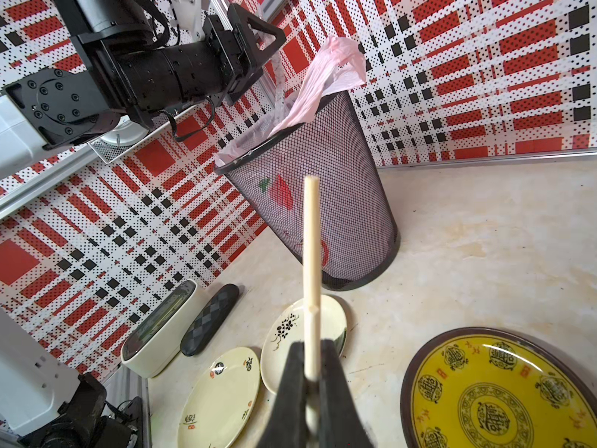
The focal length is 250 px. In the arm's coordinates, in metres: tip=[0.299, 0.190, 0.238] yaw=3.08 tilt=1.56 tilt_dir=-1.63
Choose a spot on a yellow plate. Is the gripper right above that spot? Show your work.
Yellow plate: pixel (490, 392)
Going straight down, the gripper lands: below the image
Error right in the image ≈ 0.075 m
Error up in the image ≈ 0.080 m
Image right, in the arm's axes = (cos(yaw), sin(yaw)) = (cos(3.08), sin(3.08)) = (-0.998, 0.062)
Image up, in the arm's axes = (-sin(yaw), cos(yaw)) = (-0.062, -0.998)
Move = error right × image right + error up × image up = 0.075 × (-0.998, 0.062) + 0.080 × (-0.062, -0.998) = (-0.080, -0.075) m
Goal = tip + move = (0.299, 0.190) + (-0.080, -0.075) = (0.219, 0.115) m
Length of the move = √((-0.080)² + (-0.075)²) = 0.110 m
Lined up (within 0.02 m)? 0.110 ≥ 0.02, so no
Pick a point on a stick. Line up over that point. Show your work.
Stick: pixel (311, 184)
Going straight down, the gripper lands: below the image
Error right in the image ≈ 0.029 m
Error up in the image ≈ 0.015 m
Image right, in the arm's axes = (cos(yaw), sin(yaw)) = (cos(3.08), sin(3.08)) = (-0.998, 0.062)
Image up, in the arm's axes = (-sin(yaw), cos(yaw)) = (-0.062, -0.998)
Move = error right × image right + error up × image up = 0.029 × (-0.998, 0.062) + 0.015 × (-0.062, -0.998) = (-0.030, -0.013) m
Goal = tip + move = (0.299, 0.190) + (-0.030, -0.013) = (0.269, 0.177) m
Length of the move = √((-0.030)² + (-0.013)²) = 0.033 m
Lined up before moving (within 0.02 m)? 0.033 ≥ 0.02, so no
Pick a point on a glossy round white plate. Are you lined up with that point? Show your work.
Glossy round white plate: pixel (222, 400)
Going straight down, the gripper lands: below the image
Error right in the image ≈ -0.283 m
Error up in the image ≈ 0.169 m
Image right, in the arm's axes = (cos(yaw), sin(yaw)) = (cos(3.08), sin(3.08)) = (-0.998, 0.062)
Image up, in the arm's axes = (-sin(yaw), cos(yaw)) = (-0.062, -0.998)
Move = error right × image right + error up × image up = -0.283 × (-0.998, 0.062) + 0.169 × (-0.062, -0.998) = (0.272, -0.186) m
Goal = tip + move = (0.299, 0.190) + (0.272, -0.186) = (0.571, 0.004) m
Length of the move = √(0.272² + (-0.186)²) = 0.330 m
Lined up (within 0.02 m)? 0.330 ≥ 0.02, so no
